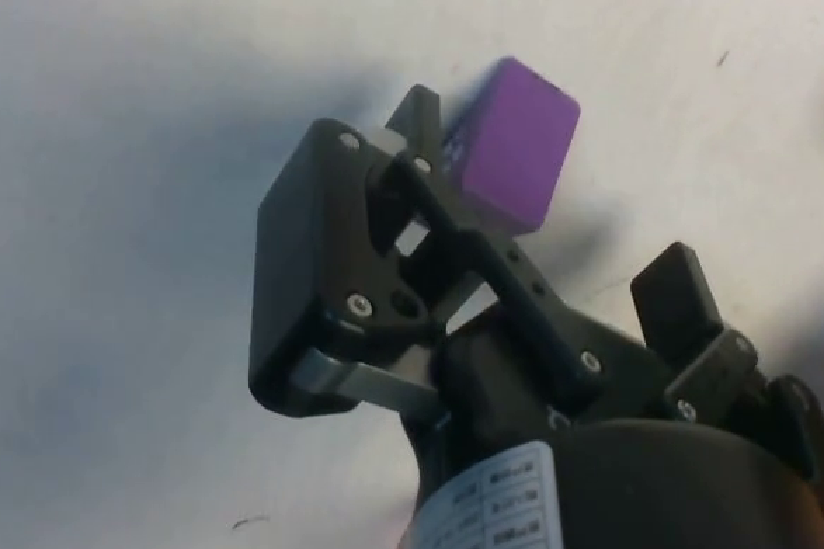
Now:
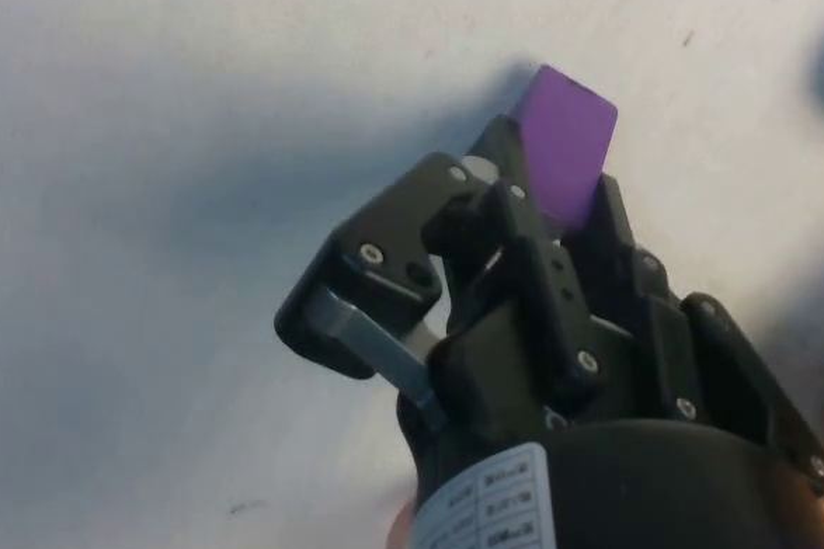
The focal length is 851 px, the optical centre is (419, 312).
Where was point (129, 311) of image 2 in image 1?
[134, 324]
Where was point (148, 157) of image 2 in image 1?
[158, 169]
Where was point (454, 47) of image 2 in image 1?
[480, 61]
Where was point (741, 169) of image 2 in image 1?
[770, 190]
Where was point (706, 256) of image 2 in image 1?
[729, 277]
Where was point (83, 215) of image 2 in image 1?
[89, 226]
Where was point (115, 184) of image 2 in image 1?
[123, 195]
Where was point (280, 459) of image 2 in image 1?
[284, 475]
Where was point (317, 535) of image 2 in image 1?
out of view
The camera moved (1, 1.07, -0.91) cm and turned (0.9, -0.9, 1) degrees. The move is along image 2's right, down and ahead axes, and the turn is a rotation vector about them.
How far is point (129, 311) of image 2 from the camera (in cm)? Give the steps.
In image 1: (134, 324)
Lens distortion: small
With the camera's turn undone = (134, 324) rotated by (-0.9, 0.9, -1) degrees = (149, 342)
Disparity in y = 342 - 311 = 31 px
Pixels from centre = 342 - 312 = 30 px
Depth = (focal length · move down - pixels from centre · move ahead) / disparity = (851 · 1.07 - 30 · (-0.91)) / 31 = (910.57 - (-27.3)) / 31 = 937.87 / 31 = 30.3 cm
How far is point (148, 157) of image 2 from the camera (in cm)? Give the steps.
In image 1: (158, 169)
Lens distortion: small
With the camera's turn undone = (158, 169) rotated by (-0.9, 0.9, -1) degrees = (171, 188)
Disparity in y = 188 - 157 = 31 px
Pixels from centre = 188 - 312 = -124 px
Depth = (focal length · move down - pixels from centre · move ahead) / disparity = (851 · 1.07 - (-124) · (-0.91)) / 31 = (910.57 - 112.84) / 31 = 797.73 / 31 = 25.7 cm
